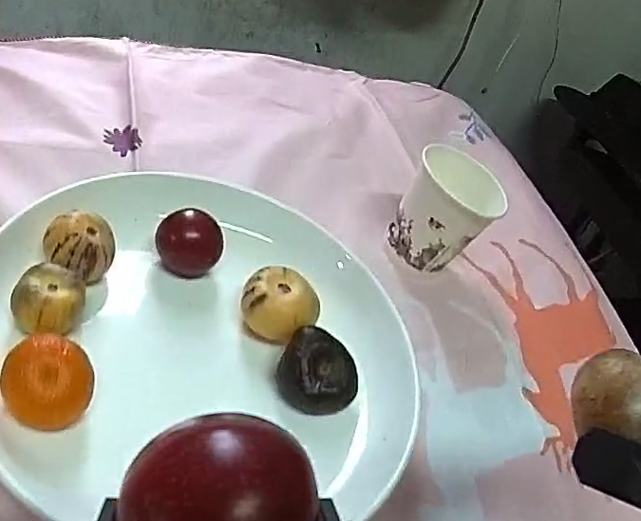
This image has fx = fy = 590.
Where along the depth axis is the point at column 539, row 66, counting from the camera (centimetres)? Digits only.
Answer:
130.9
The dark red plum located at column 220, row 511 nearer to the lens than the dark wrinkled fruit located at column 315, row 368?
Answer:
Yes
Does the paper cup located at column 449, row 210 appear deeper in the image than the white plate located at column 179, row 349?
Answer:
Yes
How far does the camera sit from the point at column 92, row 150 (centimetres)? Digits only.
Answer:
40.4
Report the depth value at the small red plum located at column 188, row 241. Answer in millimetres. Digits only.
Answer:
342
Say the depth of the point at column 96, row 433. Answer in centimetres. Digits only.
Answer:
26.6
